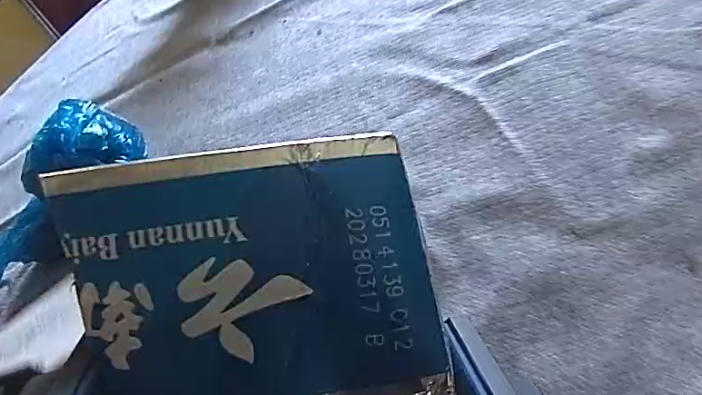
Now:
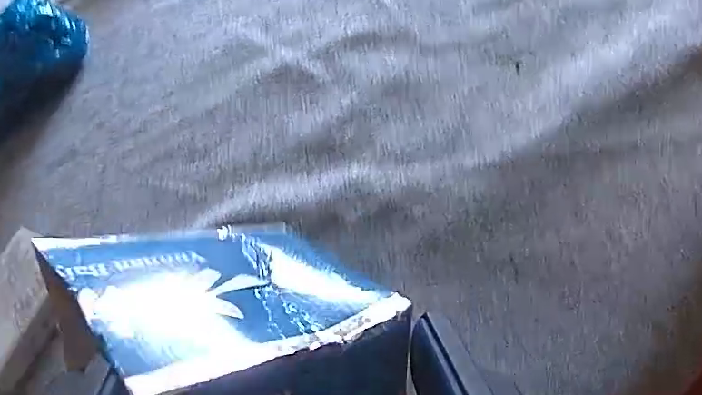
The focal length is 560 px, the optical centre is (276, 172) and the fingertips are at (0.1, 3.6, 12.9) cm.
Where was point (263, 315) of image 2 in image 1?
out of view
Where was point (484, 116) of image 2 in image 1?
[657, 347]
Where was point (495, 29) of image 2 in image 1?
[660, 203]
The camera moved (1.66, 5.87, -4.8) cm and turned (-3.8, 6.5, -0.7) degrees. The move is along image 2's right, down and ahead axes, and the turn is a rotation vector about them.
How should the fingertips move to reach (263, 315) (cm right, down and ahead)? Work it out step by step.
In image 1: out of view, so can't triangulate
Depth ≈ 11.0 cm
Right of the camera = (x - centre x) × depth / focal length = (263 - 276) × 11.0 / 560 = -0.3 cm
Down from the camera = (y - centre y) × depth / focal length = (315 - 172) × 11.0 / 560 = 2.8 cm
Offset = (right, down, depth) - fingertips = (-0.3, 2.8, 11.0) - (0.1, 3.6, 12.9) = (-0.4, -0.8, -1.9) cm
If I closed now, would that point be between the fingertips? maybe
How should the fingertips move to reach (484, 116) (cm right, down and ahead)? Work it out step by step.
In image 1: (657, 347)
Lens distortion: too large to triangulate
Depth ≈ 18.2 cm
Right of the camera ≈ 7.1 cm
Down from the camera ≈ -1.9 cm
Offset = (right, down, depth) - fingertips = (7.1, -1.9, 18.2) - (0.1, 3.6, 12.9) = (7.0, -5.5, 5.3) cm
If I closed now, would that point be between the fingertips? no
